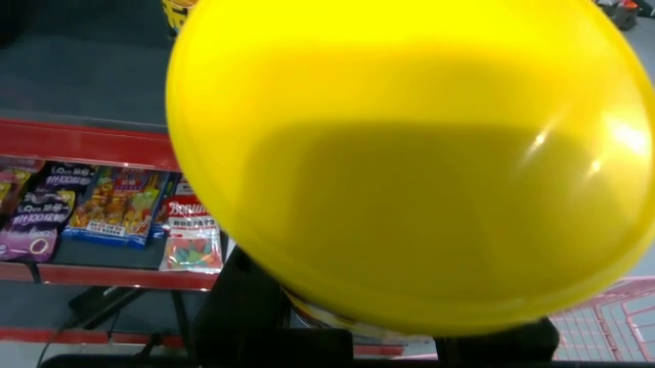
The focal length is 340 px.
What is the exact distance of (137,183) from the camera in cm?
74.5

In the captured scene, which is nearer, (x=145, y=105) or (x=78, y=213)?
(x=145, y=105)

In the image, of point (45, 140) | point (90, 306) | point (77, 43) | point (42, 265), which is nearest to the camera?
point (45, 140)

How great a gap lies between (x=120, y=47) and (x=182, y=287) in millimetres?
477

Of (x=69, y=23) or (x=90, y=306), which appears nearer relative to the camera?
(x=69, y=23)

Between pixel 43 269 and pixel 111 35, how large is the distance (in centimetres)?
51.1

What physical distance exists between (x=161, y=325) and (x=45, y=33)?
835 millimetres

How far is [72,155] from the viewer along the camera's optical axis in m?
0.350

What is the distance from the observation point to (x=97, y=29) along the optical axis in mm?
442

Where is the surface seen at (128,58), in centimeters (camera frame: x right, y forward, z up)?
(-24.3, 41.2, 15.6)

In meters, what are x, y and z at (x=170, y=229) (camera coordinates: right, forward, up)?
(-0.325, 0.703, -0.093)

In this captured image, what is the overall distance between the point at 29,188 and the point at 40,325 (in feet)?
1.517

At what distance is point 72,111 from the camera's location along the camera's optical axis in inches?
13.86

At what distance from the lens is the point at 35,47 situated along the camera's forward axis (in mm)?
406

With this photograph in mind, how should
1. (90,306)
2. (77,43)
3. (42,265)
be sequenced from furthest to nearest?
1. (90,306)
2. (42,265)
3. (77,43)

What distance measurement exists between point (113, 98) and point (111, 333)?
2.889 ft

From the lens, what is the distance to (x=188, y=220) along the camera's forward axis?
706 millimetres

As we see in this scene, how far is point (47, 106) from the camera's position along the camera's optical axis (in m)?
0.353

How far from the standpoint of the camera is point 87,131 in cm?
34.0

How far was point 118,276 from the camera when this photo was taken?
68.0 cm

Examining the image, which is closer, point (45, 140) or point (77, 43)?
point (45, 140)

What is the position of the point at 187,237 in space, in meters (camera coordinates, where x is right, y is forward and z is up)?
(-0.286, 0.697, -0.110)
